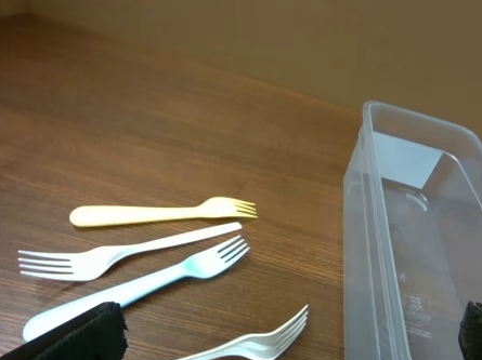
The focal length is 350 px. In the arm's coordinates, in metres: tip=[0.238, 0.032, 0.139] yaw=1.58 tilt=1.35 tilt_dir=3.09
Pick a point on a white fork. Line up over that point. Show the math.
White fork: pixel (258, 347)
Where the gripper would land: below the picture
Offset right in the picture ≈ 0.015 m
Offset up in the picture ≈ 0.069 m
Picture right, in the arm's axes = (cos(yaw), sin(yaw)) = (cos(1.58), sin(1.58)) = (-0.009, 1.000)
Picture up, in the arm's axes = (-sin(yaw), cos(yaw)) = (-1.000, -0.009)
Move = offset right * picture right + offset up * picture up = 0.015 * (-0.009, 1.000) + 0.069 * (-1.000, -0.009) = (-0.069, 0.014) m
New position = tip + move = (0.238, 0.032) + (-0.069, 0.014) = (0.169, 0.046) m
Length of the move = sqrt((-0.069)^2 + 0.014^2) = 0.070 m
Already lined up (within 0.02 m)? 0.070 >= 0.02, so no
